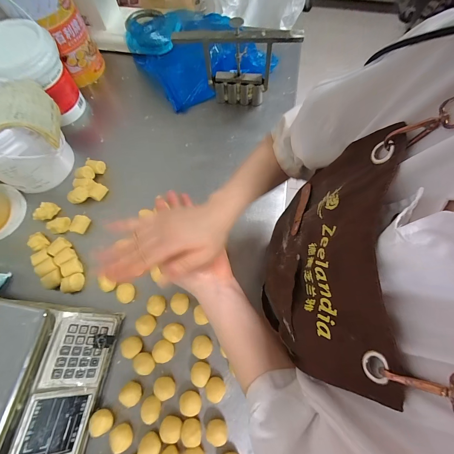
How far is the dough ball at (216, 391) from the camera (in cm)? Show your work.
Endpoints: (215, 376), (215, 403)
True span ~ 5.8 cm
Span in pixels = 403 - 376 = 27 px
Focal length ~ 240 px
Depth = focal length * true span / span in pixels = 240 * 5.8 / 27 = 51.6 cm
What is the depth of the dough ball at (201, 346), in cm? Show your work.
Endpoints: (202, 335), (202, 359)
True span ~ 5.4 cm
Span in pixels = 359 - 335 = 24 px
Depth = focal length * true span / span in pixels = 240 * 5.4 / 24 = 54.0 cm
